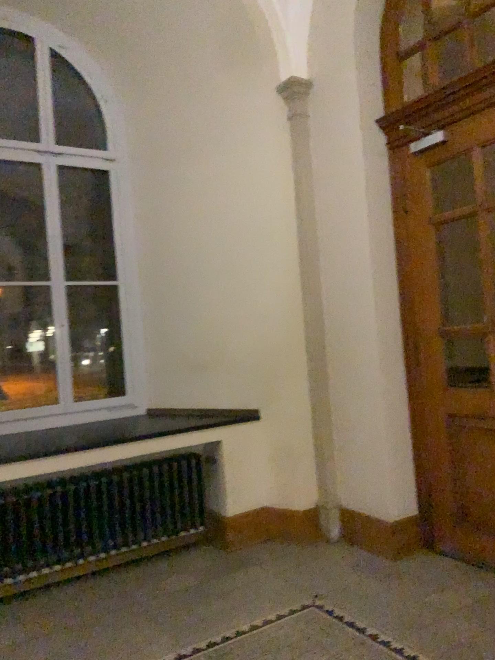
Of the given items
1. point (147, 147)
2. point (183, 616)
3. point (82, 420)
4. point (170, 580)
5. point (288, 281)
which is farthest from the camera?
point (147, 147)

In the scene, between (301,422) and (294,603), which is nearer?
(294,603)

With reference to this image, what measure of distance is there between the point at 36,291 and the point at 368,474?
9.34ft

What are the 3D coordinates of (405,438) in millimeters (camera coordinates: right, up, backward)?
(1052, -767, -3672)

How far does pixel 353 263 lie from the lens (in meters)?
3.73

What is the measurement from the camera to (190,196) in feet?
14.6

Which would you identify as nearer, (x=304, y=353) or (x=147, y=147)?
(x=304, y=353)

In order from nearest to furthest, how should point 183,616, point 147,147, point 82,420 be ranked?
point 183,616
point 82,420
point 147,147

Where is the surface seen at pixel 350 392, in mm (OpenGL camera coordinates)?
(722, -478, -3826)

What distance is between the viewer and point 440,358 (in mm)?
3479

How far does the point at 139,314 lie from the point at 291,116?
6.60 feet

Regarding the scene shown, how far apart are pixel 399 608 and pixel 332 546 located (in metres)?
0.89

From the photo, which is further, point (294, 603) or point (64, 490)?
point (64, 490)

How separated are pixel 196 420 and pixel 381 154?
2.28 meters

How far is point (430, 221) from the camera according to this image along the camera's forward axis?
3488 mm

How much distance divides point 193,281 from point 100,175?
1.27 m

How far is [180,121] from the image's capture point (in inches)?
175

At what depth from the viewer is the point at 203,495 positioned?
3.97 meters

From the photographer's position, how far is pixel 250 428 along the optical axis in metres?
4.03

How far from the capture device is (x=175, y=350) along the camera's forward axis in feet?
14.9

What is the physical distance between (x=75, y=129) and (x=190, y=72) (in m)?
1.09

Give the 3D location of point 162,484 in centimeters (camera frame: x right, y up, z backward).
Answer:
(-57, -111, -378)

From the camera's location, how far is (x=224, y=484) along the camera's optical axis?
3969 mm
